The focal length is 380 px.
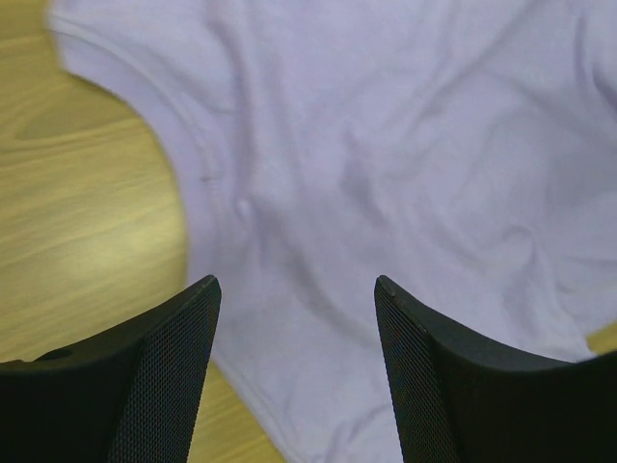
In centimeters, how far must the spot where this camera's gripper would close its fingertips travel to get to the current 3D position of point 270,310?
9.9

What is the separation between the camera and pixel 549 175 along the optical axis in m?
0.282

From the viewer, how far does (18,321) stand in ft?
0.698

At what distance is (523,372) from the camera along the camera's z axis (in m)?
0.045

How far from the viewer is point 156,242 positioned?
22.7cm

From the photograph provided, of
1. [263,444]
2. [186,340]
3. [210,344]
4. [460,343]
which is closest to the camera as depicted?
[460,343]

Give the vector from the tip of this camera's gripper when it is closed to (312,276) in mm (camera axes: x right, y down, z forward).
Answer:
(8, 7, 97)

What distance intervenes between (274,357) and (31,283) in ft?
0.487

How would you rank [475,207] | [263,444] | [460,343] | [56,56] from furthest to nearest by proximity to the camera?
1. [475,207]
2. [263,444]
3. [56,56]
4. [460,343]

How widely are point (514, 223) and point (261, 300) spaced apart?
0.629 feet

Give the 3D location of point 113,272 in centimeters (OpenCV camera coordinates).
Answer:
(-11.7, 2.2, 22.2)

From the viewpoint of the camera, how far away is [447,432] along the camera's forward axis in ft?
0.232

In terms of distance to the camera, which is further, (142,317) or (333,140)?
(333,140)

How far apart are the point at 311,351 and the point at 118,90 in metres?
0.200

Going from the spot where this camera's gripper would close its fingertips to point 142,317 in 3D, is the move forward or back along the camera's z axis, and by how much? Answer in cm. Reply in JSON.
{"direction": "back", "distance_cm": 4.9}

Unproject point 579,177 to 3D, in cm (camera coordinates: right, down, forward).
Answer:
(20.8, -4.5, 28.8)

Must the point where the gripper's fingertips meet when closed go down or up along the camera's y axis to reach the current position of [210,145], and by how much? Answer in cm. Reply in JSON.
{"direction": "up", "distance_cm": 7.5}

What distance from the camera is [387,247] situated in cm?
25.5

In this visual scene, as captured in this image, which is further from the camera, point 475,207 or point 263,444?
point 475,207

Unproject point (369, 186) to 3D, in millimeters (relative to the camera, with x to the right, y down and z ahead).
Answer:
(39, -33, 252)

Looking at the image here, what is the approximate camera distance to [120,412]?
72mm

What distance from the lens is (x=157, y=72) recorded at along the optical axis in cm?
22.4

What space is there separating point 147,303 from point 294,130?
140 millimetres

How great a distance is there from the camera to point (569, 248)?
28.8 cm

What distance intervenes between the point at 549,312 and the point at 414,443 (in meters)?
0.247

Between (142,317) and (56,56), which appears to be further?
(56,56)

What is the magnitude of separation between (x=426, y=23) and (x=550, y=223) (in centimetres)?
17.3
